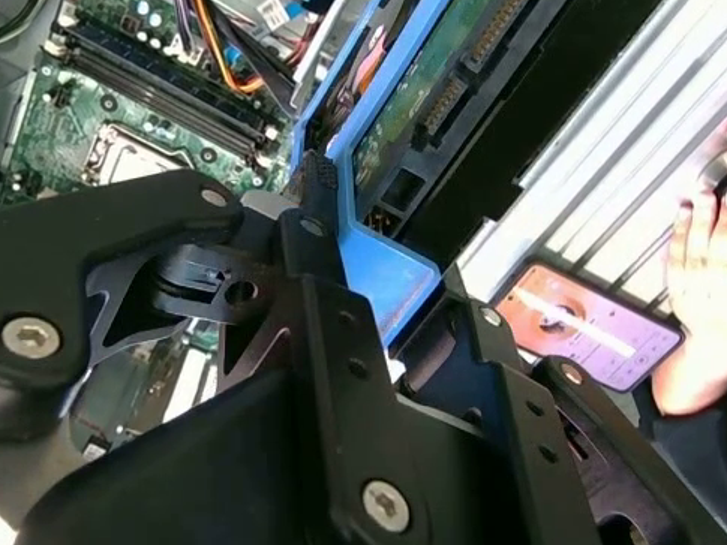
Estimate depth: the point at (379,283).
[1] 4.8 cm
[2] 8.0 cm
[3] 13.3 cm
[3] 13.3 cm
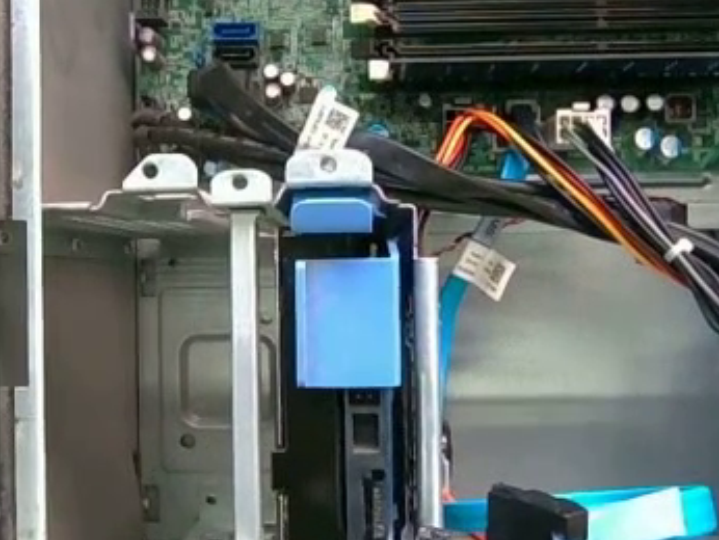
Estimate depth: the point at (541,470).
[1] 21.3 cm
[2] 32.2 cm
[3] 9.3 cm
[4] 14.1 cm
[2] 32.2 cm
